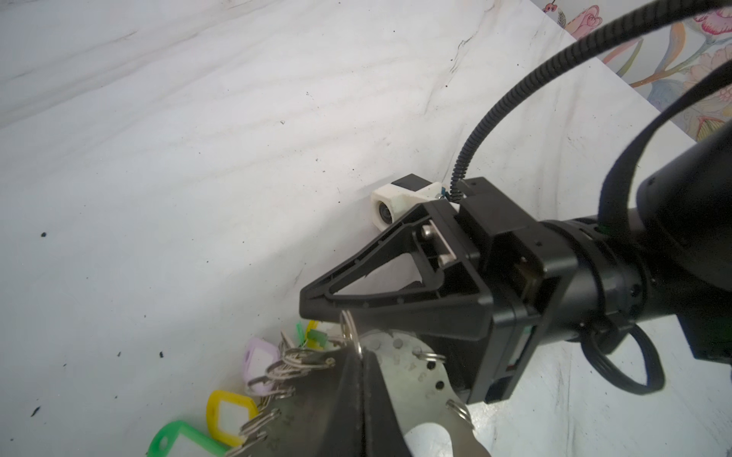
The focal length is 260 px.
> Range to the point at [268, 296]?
7.2 inches
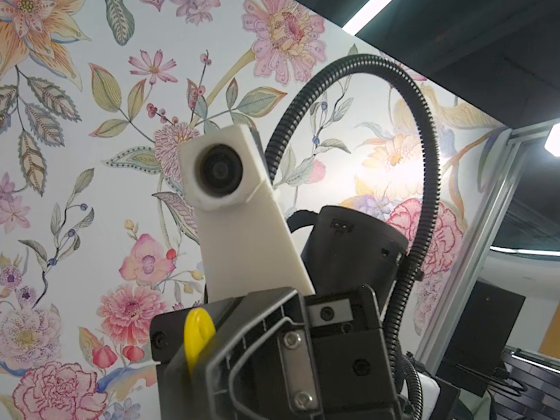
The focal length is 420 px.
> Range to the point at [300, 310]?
6.7 inches
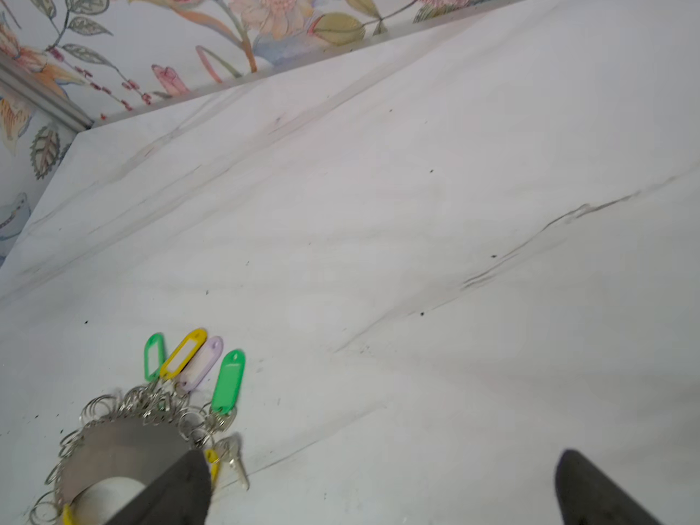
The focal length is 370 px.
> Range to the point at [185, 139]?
20.6 inches
